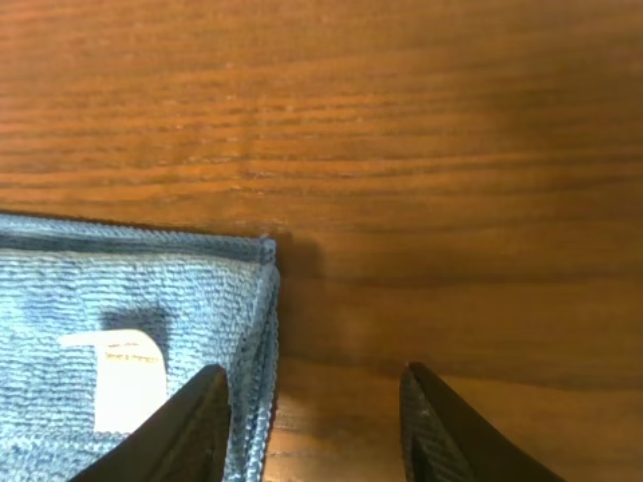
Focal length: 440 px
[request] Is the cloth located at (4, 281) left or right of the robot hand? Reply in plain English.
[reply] The cloth located at (4, 281) lies to the gripper's left.
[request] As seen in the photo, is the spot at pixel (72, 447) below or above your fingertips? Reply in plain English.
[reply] In the photo, the spot at pixel (72, 447) is below the fingertips.
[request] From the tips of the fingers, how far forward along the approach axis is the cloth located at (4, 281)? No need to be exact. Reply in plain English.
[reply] To be level with the cloth located at (4, 281), the gripper must still advance 0.04 m.
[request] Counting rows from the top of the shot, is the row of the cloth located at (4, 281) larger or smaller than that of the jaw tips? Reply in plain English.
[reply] The row number is smaller for the cloth located at (4, 281).
